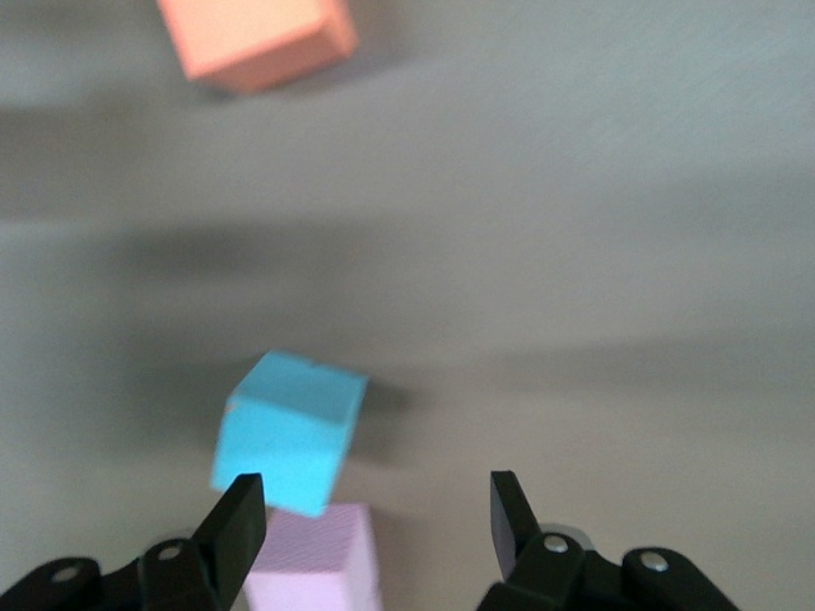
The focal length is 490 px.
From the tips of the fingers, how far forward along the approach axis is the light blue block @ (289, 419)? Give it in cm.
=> 8.4
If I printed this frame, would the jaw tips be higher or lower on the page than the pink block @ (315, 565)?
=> higher
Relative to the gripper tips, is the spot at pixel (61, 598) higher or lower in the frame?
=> lower
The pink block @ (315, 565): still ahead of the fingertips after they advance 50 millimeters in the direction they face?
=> yes
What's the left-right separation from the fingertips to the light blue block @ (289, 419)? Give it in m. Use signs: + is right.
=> -0.049
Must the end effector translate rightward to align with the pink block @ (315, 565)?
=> no
